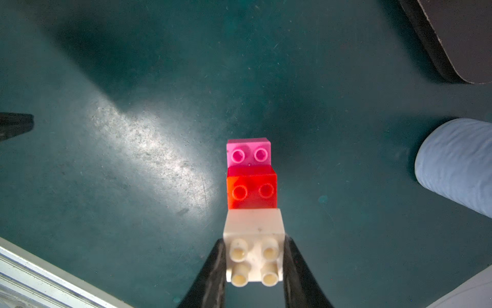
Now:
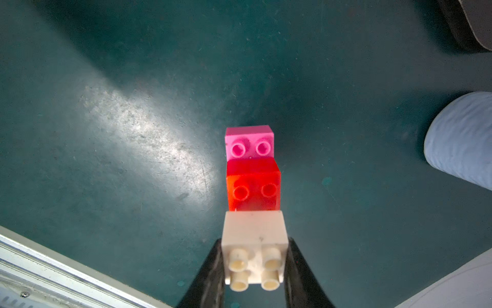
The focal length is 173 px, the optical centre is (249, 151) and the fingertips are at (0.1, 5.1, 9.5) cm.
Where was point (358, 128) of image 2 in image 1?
[352, 150]
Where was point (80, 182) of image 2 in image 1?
[84, 197]
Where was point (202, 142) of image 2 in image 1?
[204, 160]
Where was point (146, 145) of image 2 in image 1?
[151, 162]
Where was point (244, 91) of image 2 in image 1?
[245, 114]
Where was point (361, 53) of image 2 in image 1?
[353, 82]
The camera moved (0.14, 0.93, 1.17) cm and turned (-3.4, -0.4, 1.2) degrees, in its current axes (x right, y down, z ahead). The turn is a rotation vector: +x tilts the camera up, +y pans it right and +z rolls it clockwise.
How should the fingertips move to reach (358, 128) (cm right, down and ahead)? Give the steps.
In image 1: (352, 150)
Lens distortion: small, but non-square pixels can throw off triangulation
Depth by eye ≈ 22.6 cm
Right of the camera ≈ 14.3 cm
Down from the camera ≈ -2.7 cm
Offset = (right, down, depth) − fingertips = (14.3, -2.7, 22.6) − (0.1, 5.1, 9.5) = (14.2, -7.8, 13.1) cm
If I closed now, would that point be between the fingertips? no
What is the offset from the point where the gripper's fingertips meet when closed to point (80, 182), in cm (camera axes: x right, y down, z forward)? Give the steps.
In image 1: (84, 197)
Lens distortion: small
With the camera's turn undone = (84, 197) rotated by (3.4, 0.4, -1.2) degrees = (89, 189)
Disparity in x = 89 − 80 = 9 px, too small to triangulate
Depth by eye ≈ 21.5 cm
Right of the camera ≈ -21.1 cm
Down from the camera ≈ 3.7 cm
Offset = (right, down, depth) − fingertips = (-21.1, 3.7, 21.5) − (0.1, 5.1, 9.5) = (-21.2, -1.4, 12.0) cm
If I closed now, would that point be between the fingertips? no
